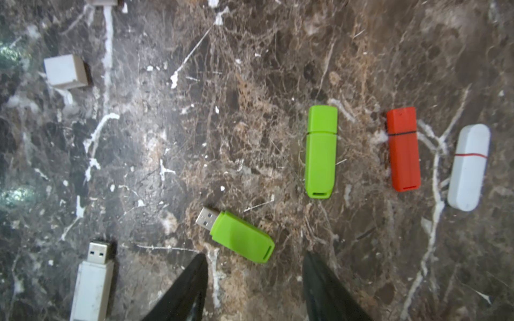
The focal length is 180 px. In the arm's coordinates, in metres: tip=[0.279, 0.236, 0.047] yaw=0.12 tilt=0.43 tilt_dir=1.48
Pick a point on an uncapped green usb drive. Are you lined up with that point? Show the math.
Uncapped green usb drive: at (239, 236)
Going straight down, the gripper lands at: (253, 237)
Gap right in the image ≈ -0.010 m
Gap up in the image ≈ 0.000 m
Image right, in the arm's axes = (cos(yaw), sin(yaw)) = (cos(0.12), sin(0.12)) = (0.993, 0.120)
Image up, in the arm's axes = (-sin(yaw), cos(yaw)) = (-0.120, 0.993)
Move = gap right * image right + gap up * image up = -0.010 * (0.993, 0.120) + 0.000 * (-0.120, 0.993) = (-0.010, -0.001) m
New position = tip + move = (0.279, 0.236) + (-0.010, -0.001) = (0.269, 0.235) m
Distance to move = sqrt((-0.010)^2 + (-0.001)^2) = 0.010 m
Lined up (within 0.02 m)? 0.010 < 0.02, so yes
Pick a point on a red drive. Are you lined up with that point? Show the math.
Red drive: at (403, 150)
Going straight down, the gripper lands at: (253, 237)
Gap right in the image ≈ 0.105 m
Gap up in the image ≈ 0.056 m
Image right, in the arm's axes = (cos(yaw), sin(yaw)) = (cos(0.12), sin(0.12)) = (0.993, 0.120)
Image up, in the arm's axes = (-sin(yaw), cos(yaw)) = (-0.120, 0.993)
Move = gap right * image right + gap up * image up = 0.105 * (0.993, 0.120) + 0.056 * (-0.120, 0.993) = (0.098, 0.068) m
New position = tip + move = (0.279, 0.236) + (0.098, 0.068) = (0.377, 0.304) m
Distance to move = sqrt(0.098^2 + 0.068^2) = 0.119 m
Lined up (within 0.02 m)? 0.119 >= 0.02, so no
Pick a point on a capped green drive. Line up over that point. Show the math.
Capped green drive: at (320, 155)
Going straight down, the gripper lands at: (253, 237)
Gap right in the image ≈ 0.045 m
Gap up in the image ≈ 0.052 m
Image right, in the arm's axes = (cos(yaw), sin(yaw)) = (cos(0.12), sin(0.12)) = (0.993, 0.120)
Image up, in the arm's axes = (-sin(yaw), cos(yaw)) = (-0.120, 0.993)
Move = gap right * image right + gap up * image up = 0.045 * (0.993, 0.120) + 0.052 * (-0.120, 0.993) = (0.038, 0.057) m
New position = tip + move = (0.279, 0.236) + (0.038, 0.057) = (0.317, 0.293) m
Distance to move = sqrt(0.038^2 + 0.057^2) = 0.069 m
Lined up before the move (within 0.02 m)? 0.069 >= 0.02, so no
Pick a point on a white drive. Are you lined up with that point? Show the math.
White drive: at (468, 166)
Going straight down, the gripper lands at: (253, 237)
Gap right in the image ≈ 0.156 m
Gap up in the image ≈ 0.045 m
Image right, in the arm's axes = (cos(yaw), sin(yaw)) = (cos(0.12), sin(0.12)) = (0.993, 0.120)
Image up, in the arm's axes = (-sin(yaw), cos(yaw)) = (-0.120, 0.993)
Move = gap right * image right + gap up * image up = 0.156 * (0.993, 0.120) + 0.045 * (-0.120, 0.993) = (0.150, 0.063) m
New position = tip + move = (0.279, 0.236) + (0.150, 0.063) = (0.429, 0.299) m
Distance to move = sqrt(0.150^2 + 0.063^2) = 0.163 m
Lined up (within 0.02 m)? 0.163 >= 0.02, so no
